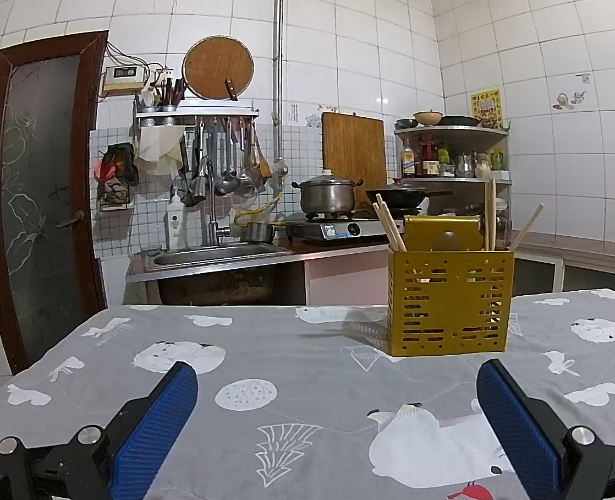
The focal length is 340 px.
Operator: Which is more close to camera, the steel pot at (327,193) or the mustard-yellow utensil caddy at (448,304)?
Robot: mustard-yellow utensil caddy
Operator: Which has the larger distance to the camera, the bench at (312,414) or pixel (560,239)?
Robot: pixel (560,239)
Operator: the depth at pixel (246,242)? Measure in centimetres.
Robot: 160.6
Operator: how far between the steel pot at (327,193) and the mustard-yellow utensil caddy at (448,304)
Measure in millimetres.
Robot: 1113
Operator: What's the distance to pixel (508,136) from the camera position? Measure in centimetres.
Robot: 182.6
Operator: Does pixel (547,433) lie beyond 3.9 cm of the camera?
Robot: yes
